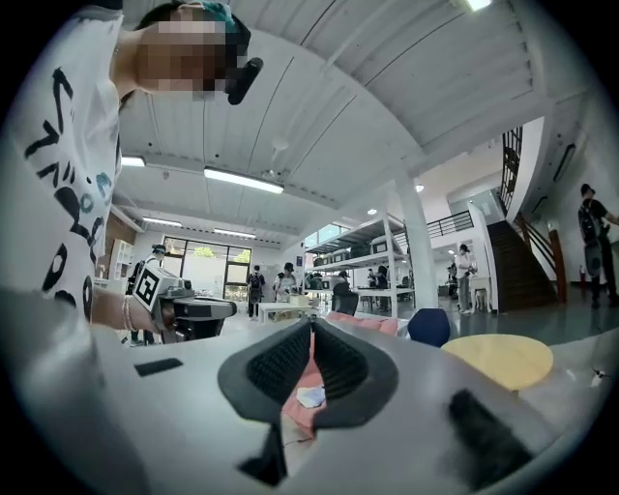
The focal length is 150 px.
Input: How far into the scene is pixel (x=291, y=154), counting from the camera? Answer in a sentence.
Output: Measured from the camera, pixel (x=291, y=154) is 75.3 inches away.
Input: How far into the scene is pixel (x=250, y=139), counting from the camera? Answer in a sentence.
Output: Measured from the camera, pixel (x=250, y=139) is 63.4 inches away.
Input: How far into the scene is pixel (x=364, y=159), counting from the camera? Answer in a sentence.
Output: Measured from the camera, pixel (x=364, y=159) is 77.0 inches away.
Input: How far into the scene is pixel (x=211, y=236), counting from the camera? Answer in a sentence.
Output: Measured from the camera, pixel (x=211, y=236) is 191.6 inches away.
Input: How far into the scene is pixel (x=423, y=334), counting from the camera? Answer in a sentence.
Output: Measured from the camera, pixel (x=423, y=334) is 43.9 inches away.
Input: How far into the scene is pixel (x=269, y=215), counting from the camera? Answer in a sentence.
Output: Measured from the camera, pixel (x=269, y=215) is 150.4 inches away.
